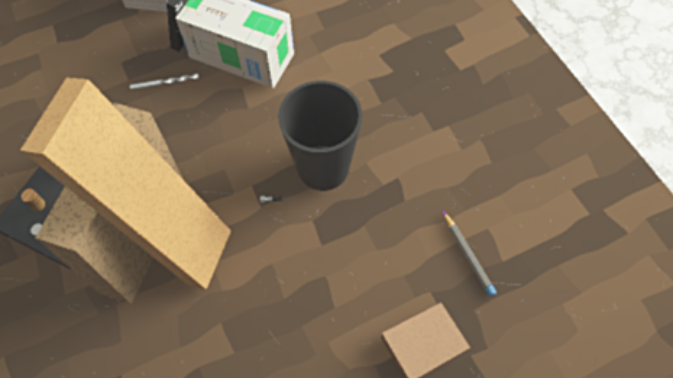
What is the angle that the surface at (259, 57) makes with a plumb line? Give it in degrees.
1°
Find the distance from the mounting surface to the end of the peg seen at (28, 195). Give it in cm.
2.2 centimetres
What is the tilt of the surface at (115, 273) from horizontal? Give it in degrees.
90°
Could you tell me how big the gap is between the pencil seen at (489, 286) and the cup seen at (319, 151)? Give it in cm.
9.4 centimetres
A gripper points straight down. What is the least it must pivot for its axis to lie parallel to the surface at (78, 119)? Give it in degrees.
17°
